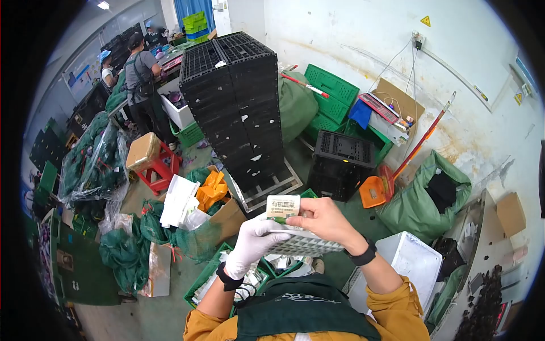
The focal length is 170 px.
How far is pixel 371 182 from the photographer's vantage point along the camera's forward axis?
5.439ft

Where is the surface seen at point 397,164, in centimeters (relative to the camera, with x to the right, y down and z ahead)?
(111.1, -15.3, 151.8)

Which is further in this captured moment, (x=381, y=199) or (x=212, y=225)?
(x=381, y=199)

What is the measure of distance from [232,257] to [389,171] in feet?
4.99

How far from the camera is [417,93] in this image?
33.52 inches

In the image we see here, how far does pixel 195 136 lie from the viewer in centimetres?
171.3

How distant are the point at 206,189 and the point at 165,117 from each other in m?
1.51

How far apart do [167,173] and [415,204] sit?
2.17 meters

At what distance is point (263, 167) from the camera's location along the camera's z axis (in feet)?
4.06

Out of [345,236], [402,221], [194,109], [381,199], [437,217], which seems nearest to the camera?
[345,236]

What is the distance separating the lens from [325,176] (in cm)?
161.9

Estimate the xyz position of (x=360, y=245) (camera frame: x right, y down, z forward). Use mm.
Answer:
(128, 117, 275)

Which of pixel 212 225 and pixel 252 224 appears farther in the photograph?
pixel 212 225

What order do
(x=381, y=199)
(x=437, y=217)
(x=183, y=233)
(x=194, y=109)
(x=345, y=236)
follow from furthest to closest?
(x=381, y=199), (x=437, y=217), (x=183, y=233), (x=194, y=109), (x=345, y=236)

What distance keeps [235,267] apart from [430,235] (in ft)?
4.84

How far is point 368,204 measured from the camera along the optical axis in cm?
152.3

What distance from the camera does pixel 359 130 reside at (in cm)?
164.8

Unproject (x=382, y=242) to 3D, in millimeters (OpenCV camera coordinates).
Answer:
(605, 403, 943)

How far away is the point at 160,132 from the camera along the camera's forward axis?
179.3cm

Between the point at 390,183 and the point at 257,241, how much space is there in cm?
141.5

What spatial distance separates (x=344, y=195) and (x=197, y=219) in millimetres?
1256

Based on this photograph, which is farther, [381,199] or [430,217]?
[381,199]

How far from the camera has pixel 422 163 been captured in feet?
3.48
